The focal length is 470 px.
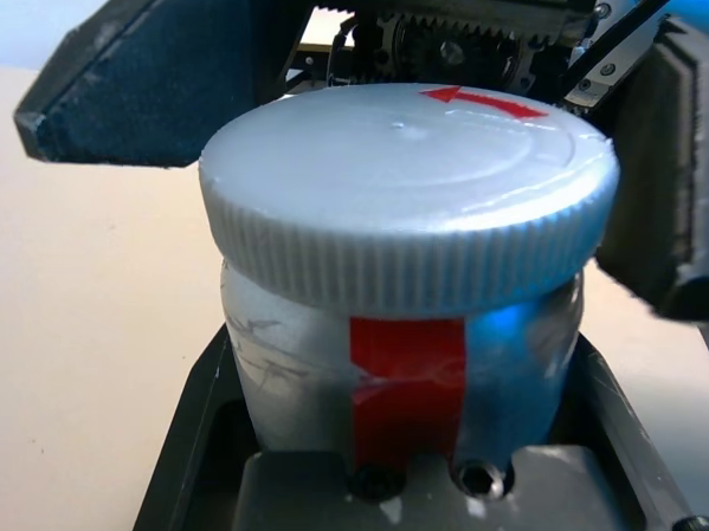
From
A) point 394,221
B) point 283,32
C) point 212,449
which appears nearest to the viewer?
point 394,221

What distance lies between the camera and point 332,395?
65 millimetres

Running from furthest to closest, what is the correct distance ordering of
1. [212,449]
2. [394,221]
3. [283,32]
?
1. [283,32]
2. [212,449]
3. [394,221]

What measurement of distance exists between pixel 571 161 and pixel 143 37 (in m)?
0.073

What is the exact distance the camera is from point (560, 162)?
0.204 ft

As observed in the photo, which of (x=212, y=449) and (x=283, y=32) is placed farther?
(x=283, y=32)

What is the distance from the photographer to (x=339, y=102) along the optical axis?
0.083 meters

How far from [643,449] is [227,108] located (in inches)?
4.07

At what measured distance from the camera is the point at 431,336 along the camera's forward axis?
0.198 ft

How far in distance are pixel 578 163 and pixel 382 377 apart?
0.127 ft

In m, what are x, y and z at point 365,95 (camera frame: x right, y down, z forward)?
(0.002, -0.032, 0.086)

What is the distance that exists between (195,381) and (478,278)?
5.7cm

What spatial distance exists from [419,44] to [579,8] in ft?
0.119

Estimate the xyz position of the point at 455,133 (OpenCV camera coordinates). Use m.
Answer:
(0.015, -0.020, 0.071)

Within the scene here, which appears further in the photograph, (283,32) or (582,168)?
(283,32)

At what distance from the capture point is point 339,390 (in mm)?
64

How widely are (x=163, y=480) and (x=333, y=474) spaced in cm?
2.8

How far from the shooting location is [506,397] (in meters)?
0.066

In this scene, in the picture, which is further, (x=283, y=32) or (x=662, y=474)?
(x=283, y=32)

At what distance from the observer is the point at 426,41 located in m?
0.116

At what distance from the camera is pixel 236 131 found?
0.249 ft

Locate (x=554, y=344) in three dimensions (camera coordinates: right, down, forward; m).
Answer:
(0.029, 0.012, 0.068)

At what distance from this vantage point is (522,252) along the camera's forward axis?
5.4 centimetres
